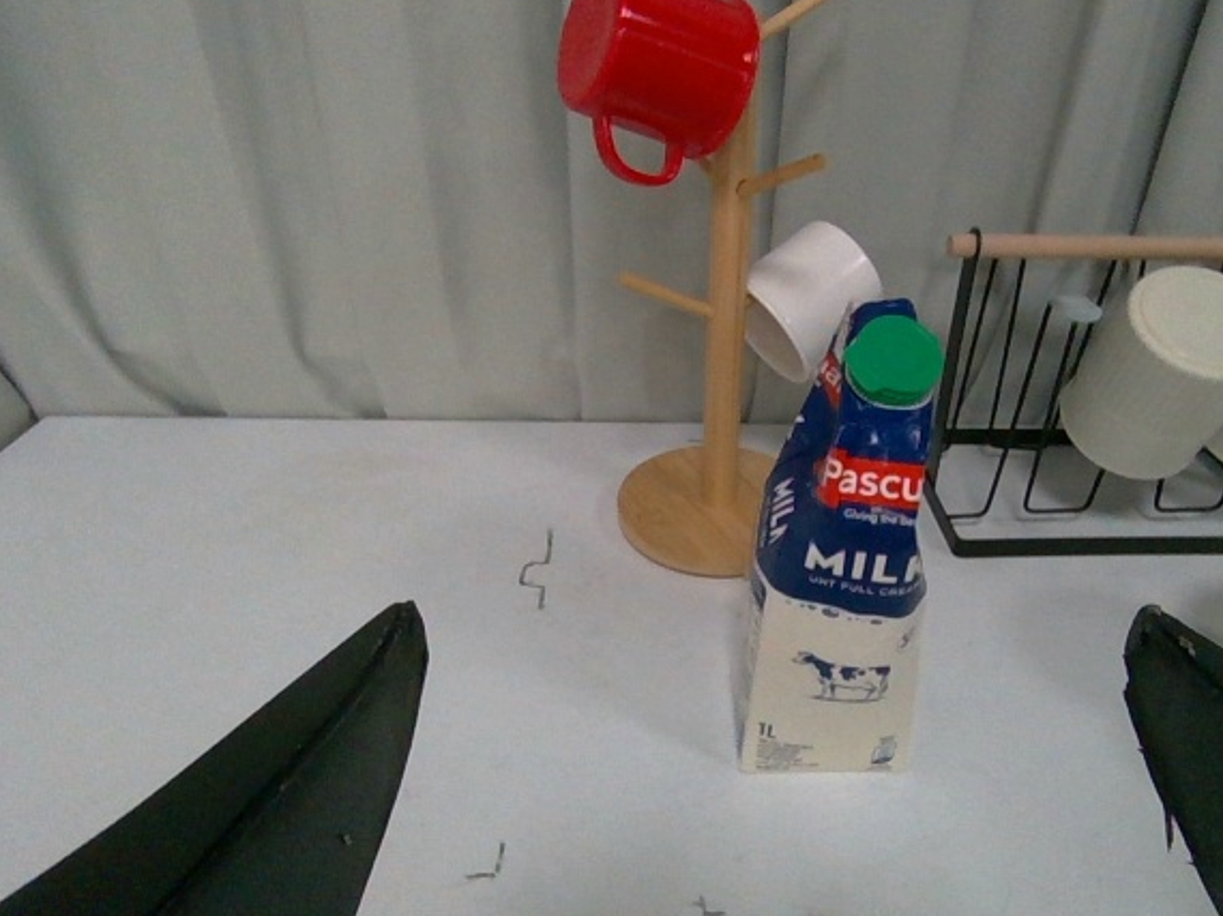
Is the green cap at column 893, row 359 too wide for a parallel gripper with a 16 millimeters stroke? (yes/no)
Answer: yes
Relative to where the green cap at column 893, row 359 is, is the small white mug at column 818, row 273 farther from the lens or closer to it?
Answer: farther
